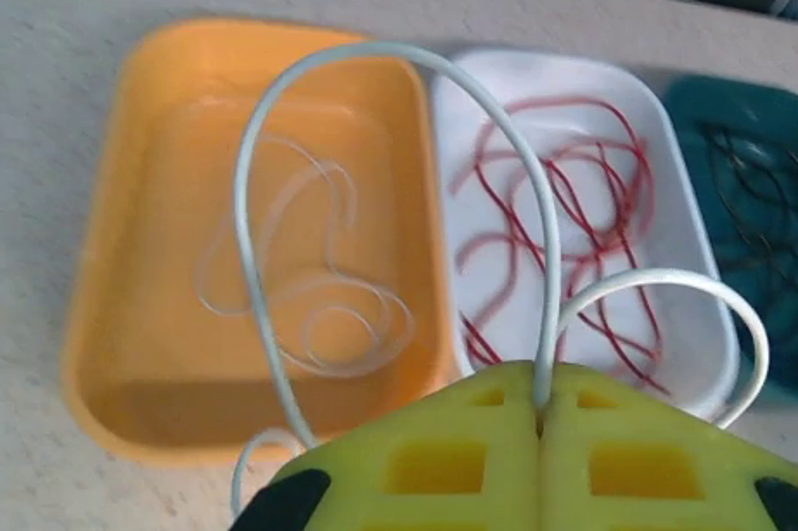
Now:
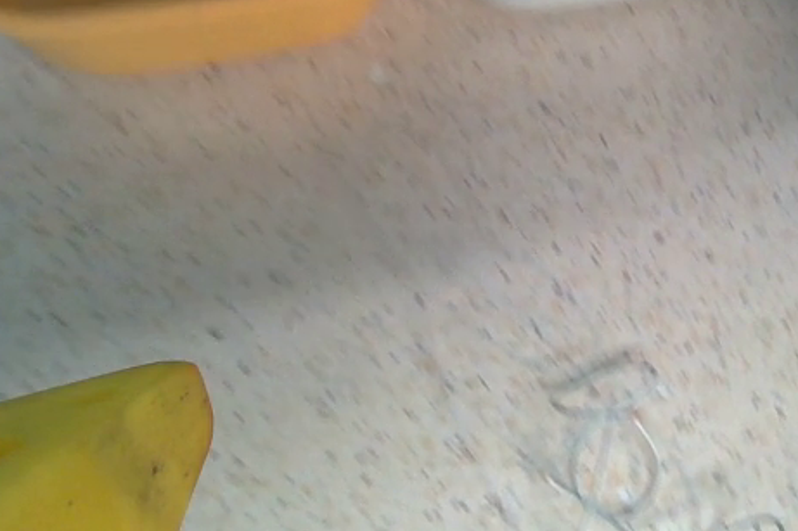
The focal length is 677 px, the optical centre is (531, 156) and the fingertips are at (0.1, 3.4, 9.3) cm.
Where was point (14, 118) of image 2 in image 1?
[88, 492]
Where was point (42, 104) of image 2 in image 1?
[113, 481]
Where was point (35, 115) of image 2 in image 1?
[105, 490]
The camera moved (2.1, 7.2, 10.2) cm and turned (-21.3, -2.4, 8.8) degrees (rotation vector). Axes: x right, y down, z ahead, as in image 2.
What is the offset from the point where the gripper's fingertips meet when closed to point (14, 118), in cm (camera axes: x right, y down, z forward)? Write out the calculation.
In image 1: (88, 492)
Lens distortion: small
Corrected for the turn = (88, 492) rotated by (21.3, 2.4, -8.8) degrees = (205, 264)
Parallax in x = 205 - 14 = 191 px
Pixels from centre = 205 - 531 = -326 px
Depth = (focal length * move right - pixels from centre * move ahead) / parallax = (677 * 2.1 - (-326) * 10.2) / 191 = (1421.7 - (-3325.2)) / 191 = 4746.9 / 191 = 24.9 cm
Right of the camera: about -19.3 cm
Down from the camera: about -1.4 cm
Offset = (right, down, depth) - fingertips = (-19.3, -1.4, 24.9) - (0.1, 3.4, 9.3) = (-19.4, -4.8, 15.6) cm
Would the fingertips close on that exact spot? no
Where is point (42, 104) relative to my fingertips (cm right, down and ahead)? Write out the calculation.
In image 1: (113, 481)
Lens distortion: small
Corrected for the turn = (113, 481) rotated by (21.3, 2.4, -8.8) degrees = (223, 253)
Parallax in x = 223 - 42 = 181 px
Pixels from centre = 223 - 531 = -308 px
Depth = (focal length * move right - pixels from centre * move ahead) / parallax = (677 * 2.1 - (-308) * 10.2) / 181 = (1421.7 - (-3141.6)) / 181 = 4563.3 / 181 = 25.2 cm
Right of the camera: about -18.5 cm
Down from the camera: about -2.0 cm
Offset = (right, down, depth) - fingertips = (-18.5, -2.0, 25.2) - (0.1, 3.4, 9.3) = (-18.6, -5.4, 15.9) cm
Would the fingertips close on that exact spot? no
